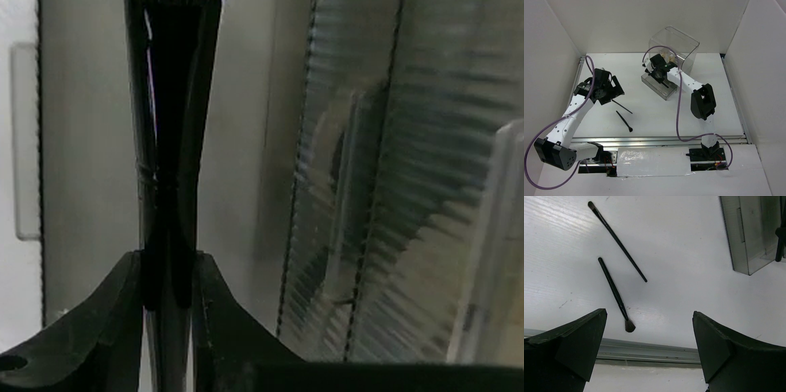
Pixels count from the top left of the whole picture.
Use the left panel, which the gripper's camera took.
**Question:** Could you tell me how far to the left or right the fluffy brush at pixel (170, 79) is from the fingers (centimeters)? Count left as positive.
**Answer:** -0.2

**Question:** Could you tell me how far to the left or right the drawer at pixel (82, 79) is from the fingers (centimeters)? Positive means left.
**Answer:** 4.1

**Question:** Tell me how far into the scene the drawer at pixel (82, 79) sits, measured from the camera. [centimeters]
**Answer:** 23.0

**Question:** Camera-to-fluffy brush at pixel (170, 79) range (centimeters)?
**Answer:** 10.9

